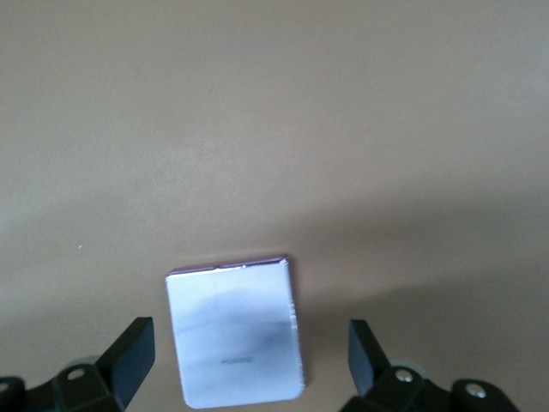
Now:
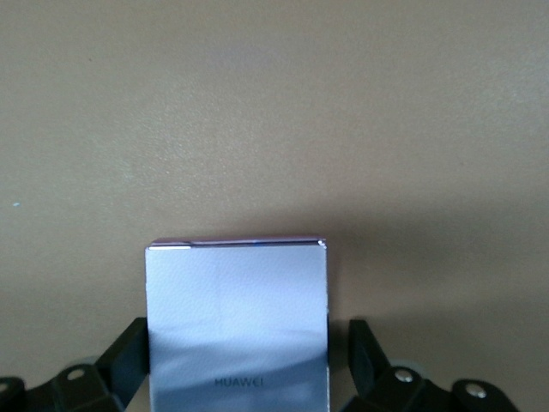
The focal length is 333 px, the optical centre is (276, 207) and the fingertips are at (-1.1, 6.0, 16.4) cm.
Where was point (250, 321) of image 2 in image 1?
[240, 319]
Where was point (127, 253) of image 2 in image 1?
[157, 276]
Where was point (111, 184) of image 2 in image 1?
[142, 227]
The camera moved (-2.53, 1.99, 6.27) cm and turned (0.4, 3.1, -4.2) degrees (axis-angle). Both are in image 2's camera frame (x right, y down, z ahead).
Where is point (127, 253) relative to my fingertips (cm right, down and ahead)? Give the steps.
In image 1: (157, 276)
Lens distortion: small
With the camera's turn undone = (157, 276) rotated by (-0.4, -3.1, 4.2) degrees = (131, 270)
Parallax in y = 270 - 253 = 17 px
Pixels from centre = 270 - 207 = 63 px
Depth = (focal length * move down - pixels from centre * move ahead) / parallax = (333 * 1.99 - 63 * 6.27) / 17 = (662.67 - 395.01) / 17 = 267.66 / 17 = 15.7 cm
Right of the camera = (x - centre x) * depth / focal length = (127 - 276) * 15.7 / 333 = -7.0 cm
Down from the camera = (y - centre y) * depth / focal length = (253 - 207) * 15.7 / 333 = 2.2 cm
Offset = (right, down, depth) - fingertips = (-7.0, 2.2, 15.7) - (-1.1, 6.0, 16.4) = (-5.9, -3.8, -0.7) cm
Is that point where the fingertips would close? no
